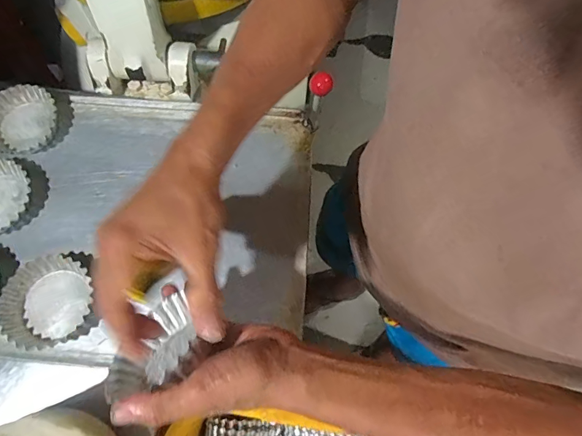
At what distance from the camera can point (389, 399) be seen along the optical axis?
28.4 cm

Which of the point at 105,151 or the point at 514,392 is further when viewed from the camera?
the point at 105,151

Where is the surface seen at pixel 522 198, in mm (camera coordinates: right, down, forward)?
(131, -12, 238)

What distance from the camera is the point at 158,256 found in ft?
0.819

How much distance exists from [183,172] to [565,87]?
216 millimetres

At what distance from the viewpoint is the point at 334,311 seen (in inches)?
49.61

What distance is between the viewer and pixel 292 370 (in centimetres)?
28.9

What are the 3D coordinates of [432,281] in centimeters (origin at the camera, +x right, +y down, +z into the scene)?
(11.8, 5.3, 35.0)

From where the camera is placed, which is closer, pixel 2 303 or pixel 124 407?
pixel 124 407

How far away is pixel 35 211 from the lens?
0.477 meters

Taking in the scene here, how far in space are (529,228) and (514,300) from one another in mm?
57

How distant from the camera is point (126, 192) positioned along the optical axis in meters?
0.487

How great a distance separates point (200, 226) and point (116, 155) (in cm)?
31.2

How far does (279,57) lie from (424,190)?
15.3 cm

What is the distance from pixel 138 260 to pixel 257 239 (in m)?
0.238

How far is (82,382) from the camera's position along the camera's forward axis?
0.422 meters

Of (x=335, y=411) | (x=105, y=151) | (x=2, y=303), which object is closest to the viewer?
(x=335, y=411)

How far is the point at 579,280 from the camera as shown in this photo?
21.6 cm

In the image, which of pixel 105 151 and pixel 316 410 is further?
pixel 105 151

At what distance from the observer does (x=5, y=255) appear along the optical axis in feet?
1.484

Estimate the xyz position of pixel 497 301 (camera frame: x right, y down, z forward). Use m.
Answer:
(0.139, 0.056, 0.286)

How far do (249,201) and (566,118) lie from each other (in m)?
0.348

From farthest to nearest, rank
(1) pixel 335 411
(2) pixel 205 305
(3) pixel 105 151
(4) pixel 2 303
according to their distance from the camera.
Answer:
1. (3) pixel 105 151
2. (4) pixel 2 303
3. (1) pixel 335 411
4. (2) pixel 205 305
